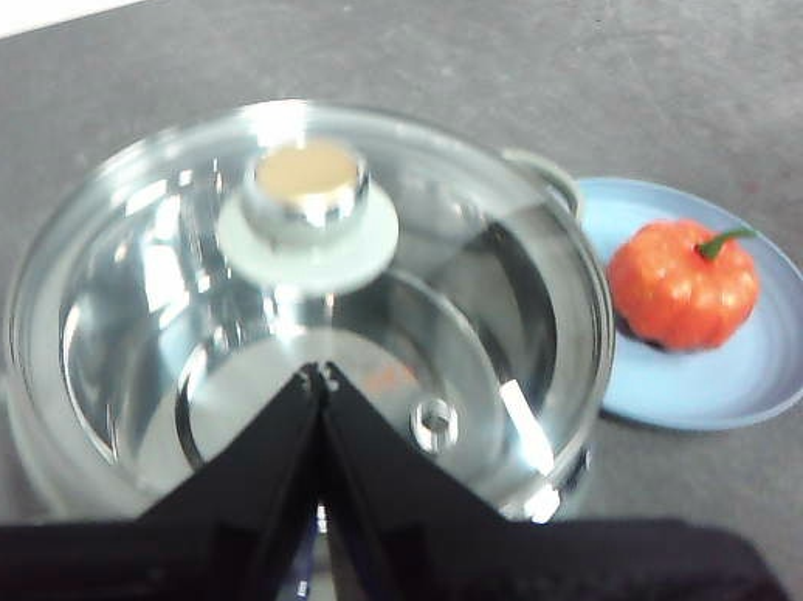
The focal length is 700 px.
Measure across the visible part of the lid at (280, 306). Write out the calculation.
Physical size ≈ 24.3 cm
Endpoints: (11, 303), (608, 310)
Size in the image = √((608 − 11)² + (310 − 303)²) = 597 px
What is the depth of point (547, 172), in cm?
38.6
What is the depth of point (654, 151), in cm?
56.7
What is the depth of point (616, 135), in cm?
58.3
